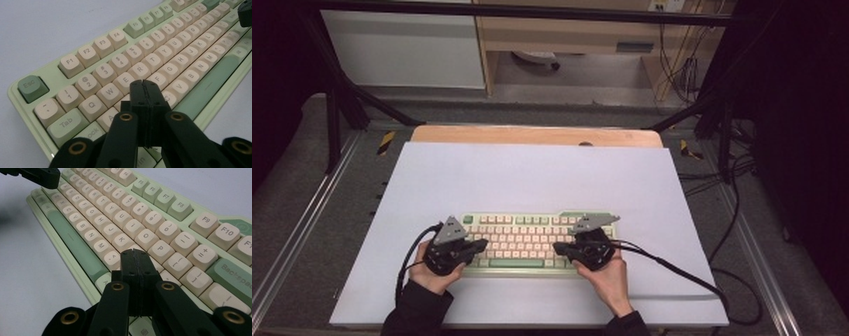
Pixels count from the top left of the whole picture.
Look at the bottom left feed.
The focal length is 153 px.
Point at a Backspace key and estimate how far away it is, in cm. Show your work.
Position in the image: (239, 276)
Opposite edges: (230, 291), (246, 271)
Size in the image = √((246 − 230)² + (291 − 271)²) = 26 px
True size ≈ 1.8 cm
Depth = focal length × true size ÷ size in the image = 153 × 1.8 ÷ 26 = 10.6 cm
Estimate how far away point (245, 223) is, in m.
0.132
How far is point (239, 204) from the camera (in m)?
0.181
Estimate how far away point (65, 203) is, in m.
0.198
